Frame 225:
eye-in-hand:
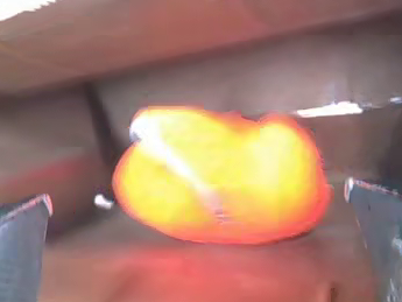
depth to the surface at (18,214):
8.5 centimetres.
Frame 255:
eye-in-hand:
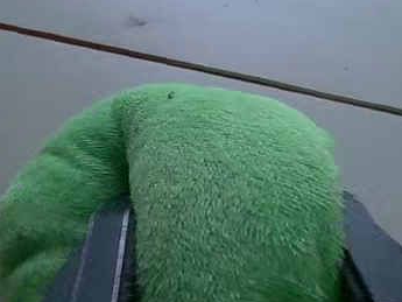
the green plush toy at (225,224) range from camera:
6.6 centimetres.
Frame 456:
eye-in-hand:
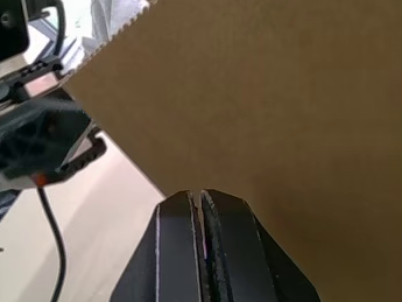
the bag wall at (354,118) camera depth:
9.2 centimetres.
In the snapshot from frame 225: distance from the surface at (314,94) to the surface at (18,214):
13.7 centimetres.
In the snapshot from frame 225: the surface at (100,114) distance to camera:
21.1 centimetres.
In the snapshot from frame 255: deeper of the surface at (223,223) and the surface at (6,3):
The surface at (6,3).
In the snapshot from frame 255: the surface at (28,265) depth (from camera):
9.0 centimetres.
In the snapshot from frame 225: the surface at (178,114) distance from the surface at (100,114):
5.7 centimetres.
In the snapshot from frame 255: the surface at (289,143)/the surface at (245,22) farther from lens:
The surface at (245,22).
